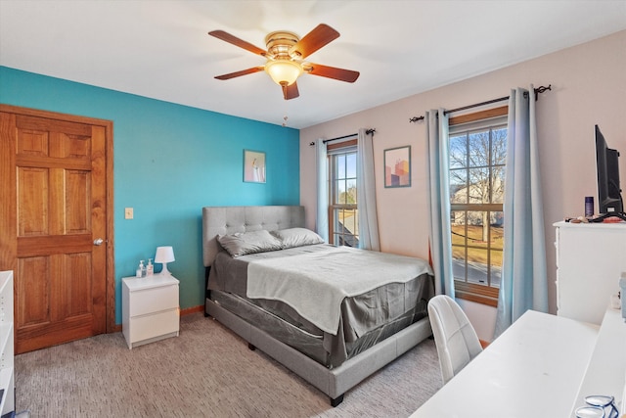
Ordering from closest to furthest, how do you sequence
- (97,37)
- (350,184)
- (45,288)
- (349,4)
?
1. (349,4)
2. (97,37)
3. (45,288)
4. (350,184)

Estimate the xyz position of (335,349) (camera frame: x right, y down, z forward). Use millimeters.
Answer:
(145, 929, 1994)

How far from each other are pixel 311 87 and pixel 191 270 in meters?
2.50

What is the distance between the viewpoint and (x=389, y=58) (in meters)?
2.45

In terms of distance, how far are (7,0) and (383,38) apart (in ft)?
7.53

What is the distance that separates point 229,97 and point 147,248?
1.88m

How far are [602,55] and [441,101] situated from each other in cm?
115

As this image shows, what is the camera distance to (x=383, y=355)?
90.7 inches

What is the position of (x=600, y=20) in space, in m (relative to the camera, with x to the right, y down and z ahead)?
(1.83, -1.21, 1.93)

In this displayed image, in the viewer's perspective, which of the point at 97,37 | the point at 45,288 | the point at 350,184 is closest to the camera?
the point at 97,37

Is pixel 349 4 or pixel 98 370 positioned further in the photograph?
pixel 98 370

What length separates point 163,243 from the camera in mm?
3418

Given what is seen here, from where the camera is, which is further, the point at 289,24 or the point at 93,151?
the point at 93,151

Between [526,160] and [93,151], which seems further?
[93,151]

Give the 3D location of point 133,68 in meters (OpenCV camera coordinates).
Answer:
(-1.53, -1.20, 2.58)

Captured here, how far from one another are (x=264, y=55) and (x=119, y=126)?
2026 mm

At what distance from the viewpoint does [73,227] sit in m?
2.90

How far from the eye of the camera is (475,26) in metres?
2.02

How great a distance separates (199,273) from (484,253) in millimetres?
3137

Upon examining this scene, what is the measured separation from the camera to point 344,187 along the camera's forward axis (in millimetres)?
4195

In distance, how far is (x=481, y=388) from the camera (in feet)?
3.49

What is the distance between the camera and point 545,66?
2371mm

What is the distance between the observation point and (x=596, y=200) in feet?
7.02
